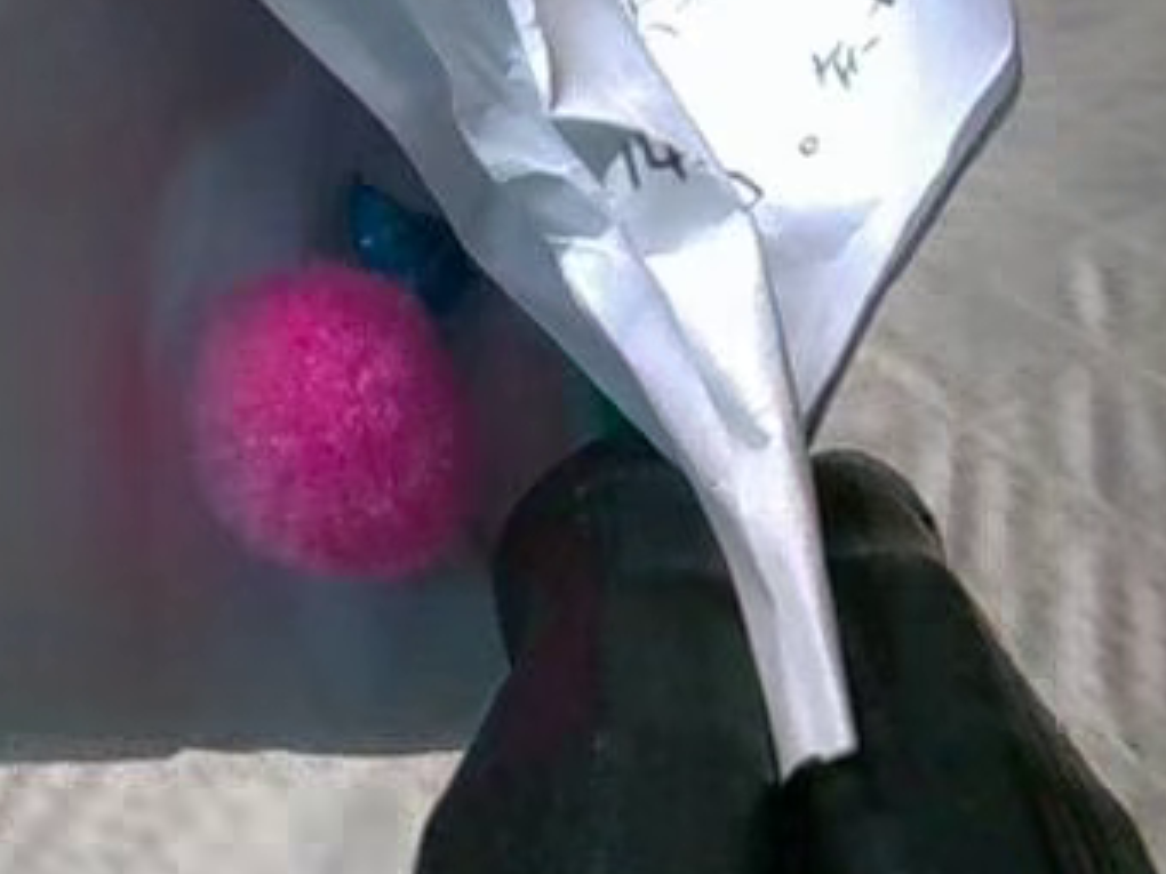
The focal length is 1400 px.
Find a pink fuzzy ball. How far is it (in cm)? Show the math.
Position in the image: (327, 416)
Edge pixels: (332, 265), (332, 570)
Size in pixels = 570 − 265 = 305 px
Physical size ≈ 2.2 cm
Distance = focal length × physical size ÷ size in pixels = 1400 × 2.2 ÷ 305 = 10.1 cm
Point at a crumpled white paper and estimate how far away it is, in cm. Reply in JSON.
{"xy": [546, 149], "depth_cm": 8.5}
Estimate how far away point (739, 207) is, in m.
0.08
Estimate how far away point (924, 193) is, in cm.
10.7
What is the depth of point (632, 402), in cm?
8.0
